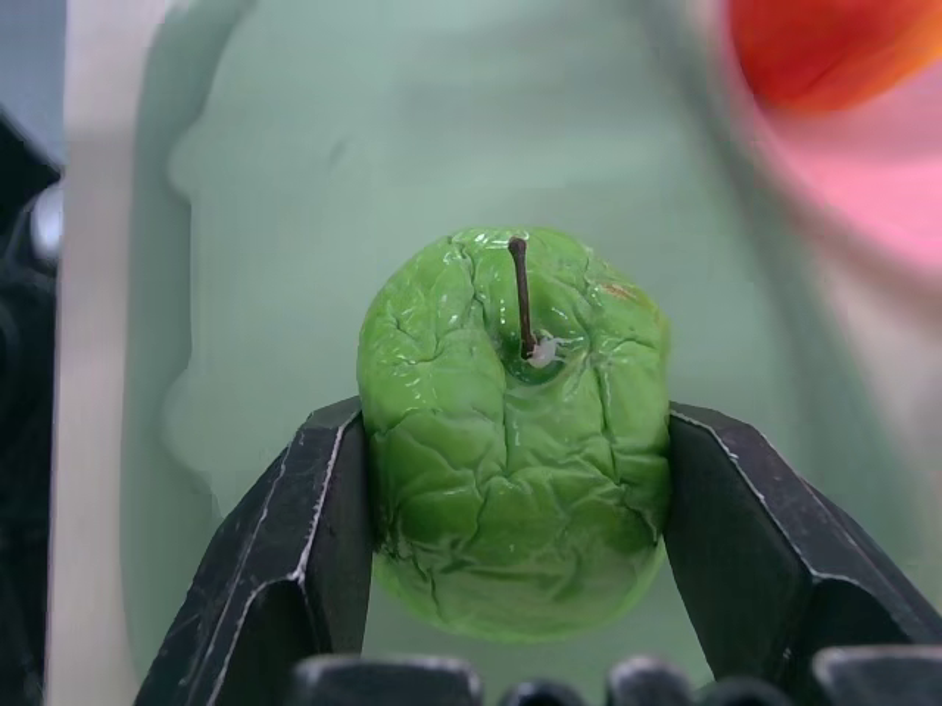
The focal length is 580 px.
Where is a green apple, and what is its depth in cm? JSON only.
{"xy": [511, 364], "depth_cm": 8.4}
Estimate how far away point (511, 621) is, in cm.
8.4
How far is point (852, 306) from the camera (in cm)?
17.1
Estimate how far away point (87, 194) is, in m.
0.203
